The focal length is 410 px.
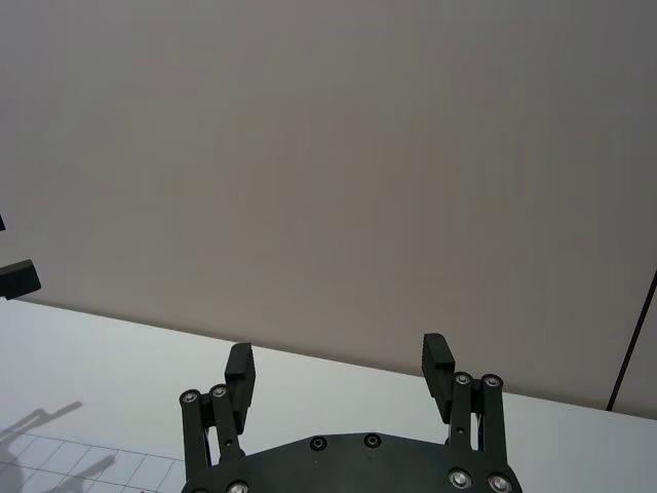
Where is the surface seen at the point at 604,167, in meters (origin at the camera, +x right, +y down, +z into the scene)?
(0.248, -0.071, 0.362)

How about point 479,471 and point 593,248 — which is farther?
point 593,248

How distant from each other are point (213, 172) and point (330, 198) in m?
0.131

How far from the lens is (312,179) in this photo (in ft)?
1.367

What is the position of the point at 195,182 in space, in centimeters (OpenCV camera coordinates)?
(-14.9, -7.1, 44.3)

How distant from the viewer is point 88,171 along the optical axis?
0.466 metres

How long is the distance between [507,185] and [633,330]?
20.3cm

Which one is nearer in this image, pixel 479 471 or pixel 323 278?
pixel 479 471

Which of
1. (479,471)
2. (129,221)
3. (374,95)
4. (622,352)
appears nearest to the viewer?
(479,471)

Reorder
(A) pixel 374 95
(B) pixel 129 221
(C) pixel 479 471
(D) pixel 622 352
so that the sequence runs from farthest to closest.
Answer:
(B) pixel 129 221 → (D) pixel 622 352 → (A) pixel 374 95 → (C) pixel 479 471

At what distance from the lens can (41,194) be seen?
0.489 m

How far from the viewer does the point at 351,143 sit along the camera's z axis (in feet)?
1.301

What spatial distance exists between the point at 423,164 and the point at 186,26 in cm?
26.8

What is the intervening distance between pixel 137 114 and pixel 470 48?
1.121 ft

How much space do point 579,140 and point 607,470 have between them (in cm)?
28.9

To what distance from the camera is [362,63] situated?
370 mm

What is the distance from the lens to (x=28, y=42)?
42.4 centimetres

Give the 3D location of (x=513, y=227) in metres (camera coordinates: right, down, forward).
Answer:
(0.180, -0.019, 0.395)

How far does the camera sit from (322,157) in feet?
1.335

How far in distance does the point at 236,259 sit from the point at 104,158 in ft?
0.621

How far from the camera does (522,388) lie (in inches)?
17.75

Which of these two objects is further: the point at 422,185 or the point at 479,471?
the point at 422,185

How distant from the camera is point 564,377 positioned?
0.438 metres
